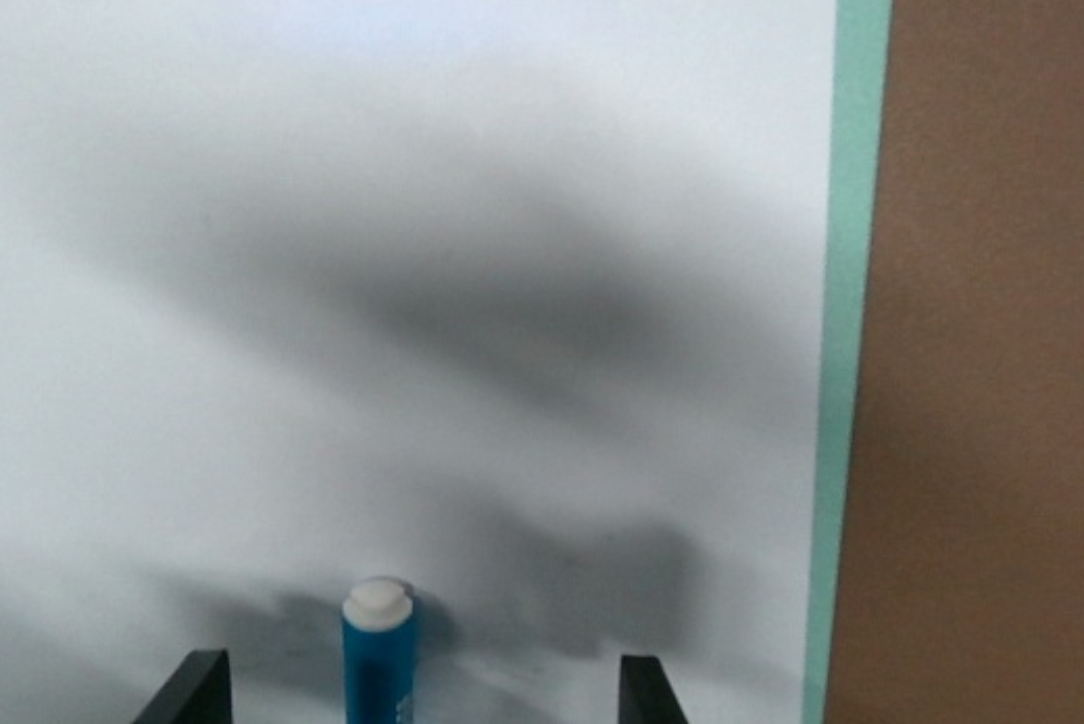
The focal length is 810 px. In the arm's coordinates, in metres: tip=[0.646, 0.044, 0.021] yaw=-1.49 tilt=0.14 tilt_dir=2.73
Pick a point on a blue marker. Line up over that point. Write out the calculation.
Blue marker: pixel (376, 614)
Spot straight below the gripper: (443, 629)
Error right in the image ~ -0.013 m
Error up in the image ~ 0.008 m
Image right, in the arm's axes = (cos(yaw), sin(yaw)) = (cos(-1.49), sin(-1.49)) = (0.081, -0.997)
Image up, in the arm's axes = (-sin(yaw), cos(yaw)) = (0.997, 0.081)
Move = error right * image right + error up * image up = -0.013 * (0.081, -0.997) + 0.008 * (0.997, 0.081) = (0.007, 0.014) m
Target = tip + move = (0.646, 0.044) + (0.007, 0.014) = (0.653, 0.058) m
Distance to move = sqrt(0.007**2 + 0.014**2) = 0.016 m
Lined up to begin with (within 0.02 m)? 0.016 < 0.02, so yes
